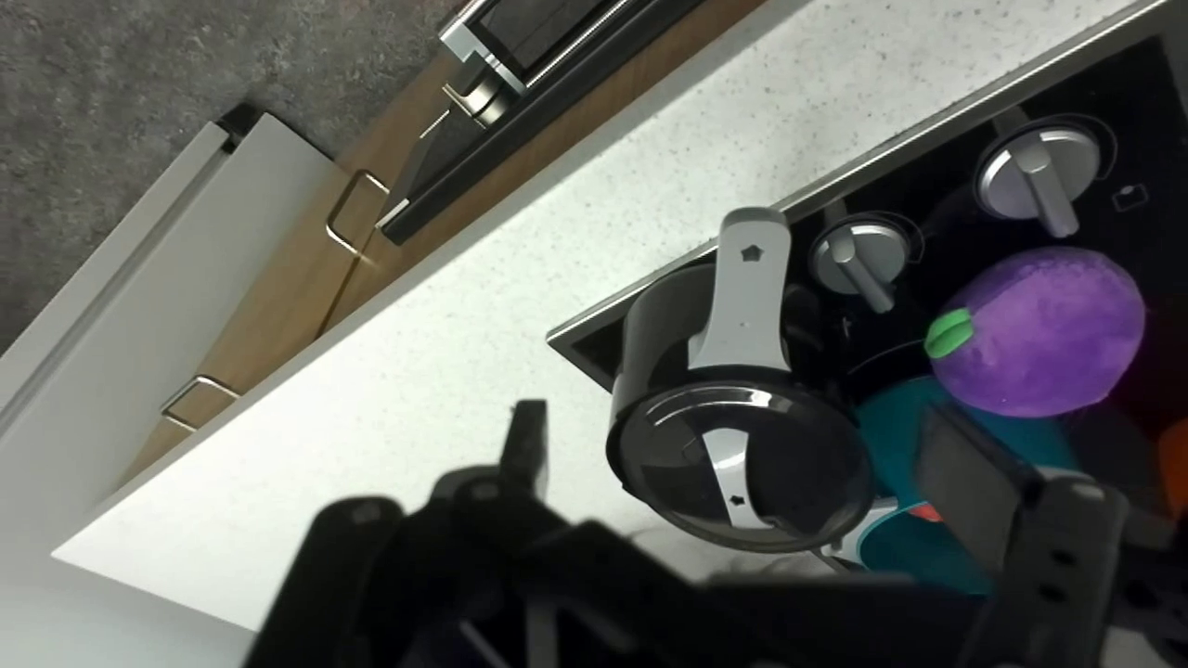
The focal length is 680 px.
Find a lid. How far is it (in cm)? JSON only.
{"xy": [740, 453], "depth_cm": 28.2}
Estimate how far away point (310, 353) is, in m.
0.445
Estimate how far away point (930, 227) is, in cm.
30.7
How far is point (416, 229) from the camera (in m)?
0.520
